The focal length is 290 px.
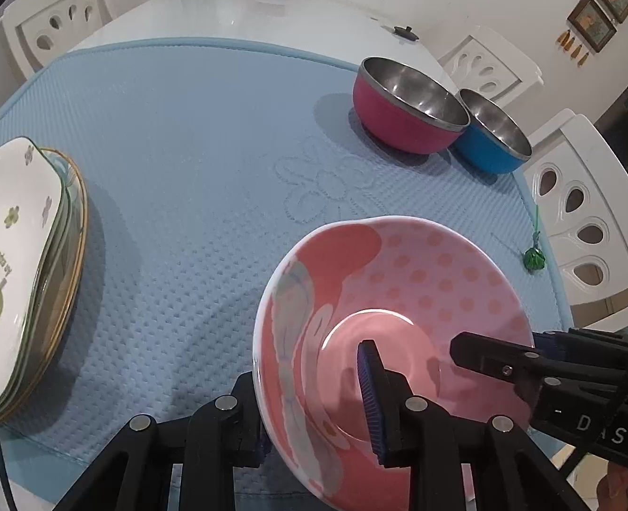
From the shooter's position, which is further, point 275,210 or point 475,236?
point 475,236

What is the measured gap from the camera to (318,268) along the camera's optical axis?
0.113 metres

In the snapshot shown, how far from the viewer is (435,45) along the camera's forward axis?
0.680 metres

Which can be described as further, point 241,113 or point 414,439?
point 241,113

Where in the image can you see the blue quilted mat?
(182, 171)

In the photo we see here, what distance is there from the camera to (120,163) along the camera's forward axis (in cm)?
17.0

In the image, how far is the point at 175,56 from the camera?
0.255 metres

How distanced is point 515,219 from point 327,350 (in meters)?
0.269

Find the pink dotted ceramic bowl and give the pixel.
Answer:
[399,290]

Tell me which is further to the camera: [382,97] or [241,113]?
[241,113]

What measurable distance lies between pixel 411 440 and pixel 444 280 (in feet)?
0.343

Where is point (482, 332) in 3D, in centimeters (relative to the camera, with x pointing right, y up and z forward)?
(9.5, -4.2, 14.0)

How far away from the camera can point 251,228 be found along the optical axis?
17.4 cm

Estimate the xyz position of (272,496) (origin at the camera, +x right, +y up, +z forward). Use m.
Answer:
(-0.021, -0.116, 0.104)

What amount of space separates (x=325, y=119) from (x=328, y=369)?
0.214m

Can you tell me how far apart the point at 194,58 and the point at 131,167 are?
18.5 centimetres

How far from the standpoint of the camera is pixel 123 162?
0.172 m

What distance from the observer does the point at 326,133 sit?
0.238 meters

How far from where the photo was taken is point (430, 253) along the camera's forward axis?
14.2cm
